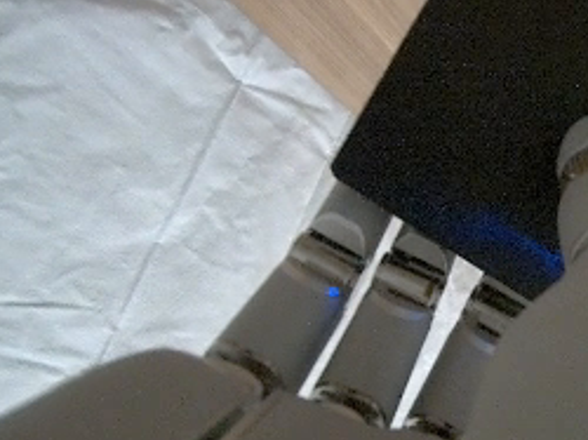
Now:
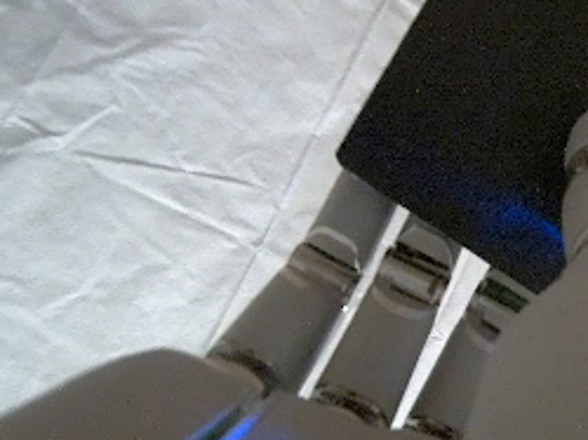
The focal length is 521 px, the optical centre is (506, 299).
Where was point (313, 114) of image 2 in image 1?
[154, 221]
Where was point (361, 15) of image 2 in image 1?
[206, 112]
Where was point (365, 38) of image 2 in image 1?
[213, 136]
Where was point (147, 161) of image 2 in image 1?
out of view
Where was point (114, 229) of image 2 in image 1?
out of view
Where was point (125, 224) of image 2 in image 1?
out of view
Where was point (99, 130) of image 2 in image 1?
out of view
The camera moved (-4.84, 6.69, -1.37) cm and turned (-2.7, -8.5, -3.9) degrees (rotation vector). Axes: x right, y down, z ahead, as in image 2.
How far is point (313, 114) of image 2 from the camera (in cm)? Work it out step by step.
In image 1: (154, 221)
Lens distortion: small, but non-square pixels can throw off triangulation
Depth by eye ~ 54.3 cm
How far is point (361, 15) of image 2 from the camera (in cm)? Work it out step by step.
In image 1: (206, 112)
Lens distortion: small, but non-square pixels can throw off triangulation
Depth by eye ~ 54.6 cm
